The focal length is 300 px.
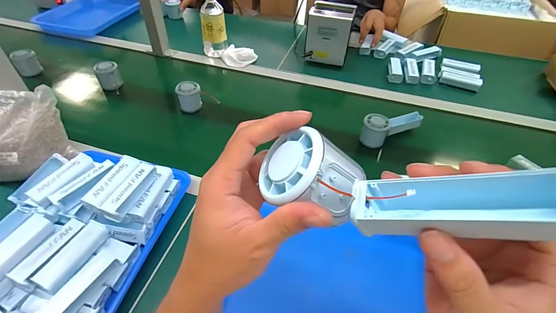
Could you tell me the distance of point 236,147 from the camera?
0.20m

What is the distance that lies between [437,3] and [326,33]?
525 mm

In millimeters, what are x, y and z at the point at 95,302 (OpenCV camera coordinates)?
(-250, 198, 411)

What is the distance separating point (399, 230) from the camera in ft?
0.56

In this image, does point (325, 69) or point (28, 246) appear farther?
point (325, 69)

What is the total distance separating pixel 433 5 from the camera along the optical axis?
3.500ft

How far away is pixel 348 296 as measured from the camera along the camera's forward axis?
43.2 centimetres

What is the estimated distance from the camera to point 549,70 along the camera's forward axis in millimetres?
939

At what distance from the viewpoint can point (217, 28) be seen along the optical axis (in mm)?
868

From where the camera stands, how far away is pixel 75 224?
45.9 centimetres

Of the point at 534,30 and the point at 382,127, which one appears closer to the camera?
the point at 382,127

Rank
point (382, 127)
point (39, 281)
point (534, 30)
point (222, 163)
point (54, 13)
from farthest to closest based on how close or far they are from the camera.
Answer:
point (54, 13), point (534, 30), point (382, 127), point (39, 281), point (222, 163)

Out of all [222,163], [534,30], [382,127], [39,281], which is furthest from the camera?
[534,30]

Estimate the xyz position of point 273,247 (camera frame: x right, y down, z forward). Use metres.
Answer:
(-0.003, 0.058, 0.194)

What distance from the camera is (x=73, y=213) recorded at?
472mm

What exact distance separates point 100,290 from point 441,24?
121.0 centimetres

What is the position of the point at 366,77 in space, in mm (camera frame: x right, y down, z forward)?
(273, -246, 913)

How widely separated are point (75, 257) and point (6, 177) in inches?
10.19

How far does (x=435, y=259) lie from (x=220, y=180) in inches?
5.29

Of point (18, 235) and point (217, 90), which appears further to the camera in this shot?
point (217, 90)

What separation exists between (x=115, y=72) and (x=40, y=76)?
0.912ft

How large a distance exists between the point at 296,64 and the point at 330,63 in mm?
108

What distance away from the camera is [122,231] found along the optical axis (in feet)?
1.56
